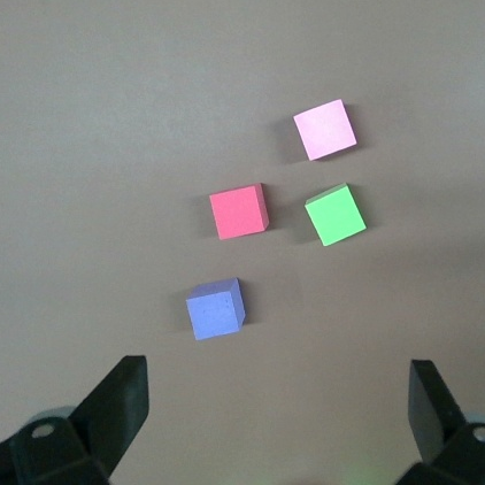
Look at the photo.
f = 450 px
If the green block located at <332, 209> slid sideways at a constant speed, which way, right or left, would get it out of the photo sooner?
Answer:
Right.
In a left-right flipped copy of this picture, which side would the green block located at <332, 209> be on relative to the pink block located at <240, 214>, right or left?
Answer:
Left.
